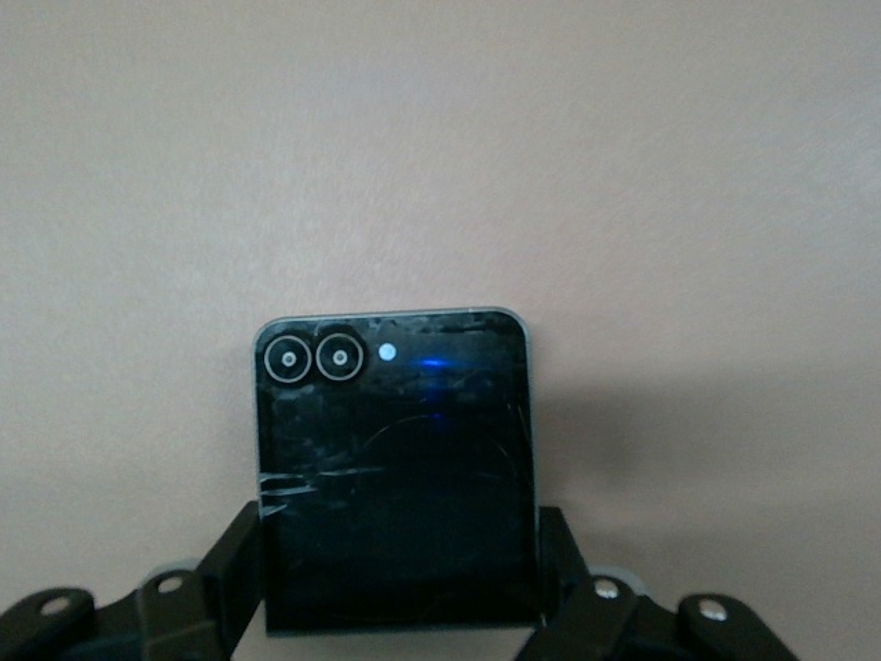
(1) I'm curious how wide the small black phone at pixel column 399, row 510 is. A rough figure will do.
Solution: Just about 3 in.
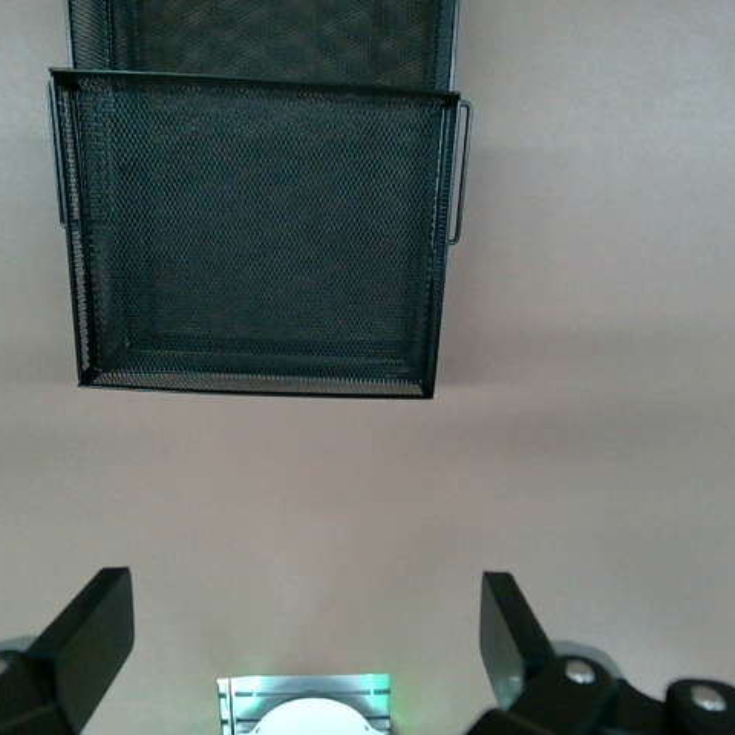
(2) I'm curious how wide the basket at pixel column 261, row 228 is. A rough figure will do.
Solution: Just about 10 in.
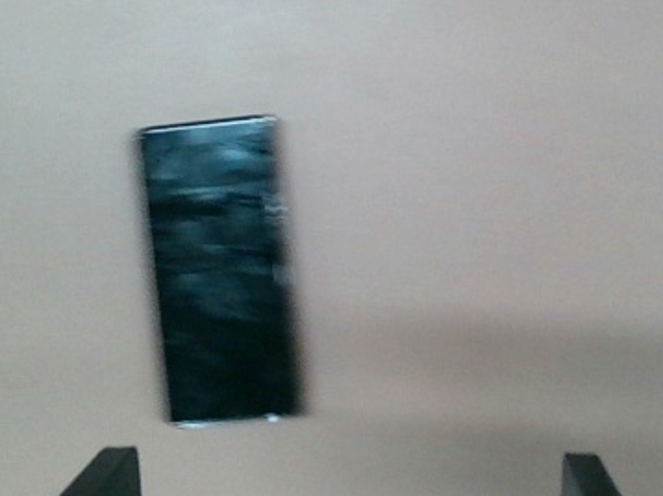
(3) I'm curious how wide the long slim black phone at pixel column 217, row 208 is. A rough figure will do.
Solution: Just about 3 in.
